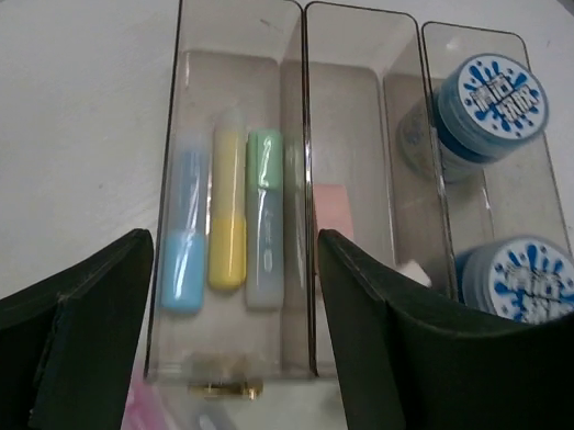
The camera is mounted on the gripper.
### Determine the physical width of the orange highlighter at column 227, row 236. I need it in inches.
0.8

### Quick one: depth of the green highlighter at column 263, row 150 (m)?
0.277

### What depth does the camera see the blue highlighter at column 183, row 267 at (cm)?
24.7

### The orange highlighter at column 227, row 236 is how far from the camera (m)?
0.254

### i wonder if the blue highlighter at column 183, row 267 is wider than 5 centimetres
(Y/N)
N

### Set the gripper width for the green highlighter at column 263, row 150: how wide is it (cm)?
2.2

